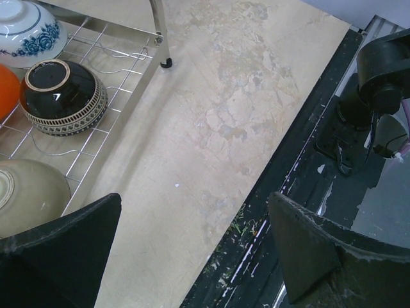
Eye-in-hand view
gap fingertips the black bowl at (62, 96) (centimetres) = 26
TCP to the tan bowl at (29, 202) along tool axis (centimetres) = 6
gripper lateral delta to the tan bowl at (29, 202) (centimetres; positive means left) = 18
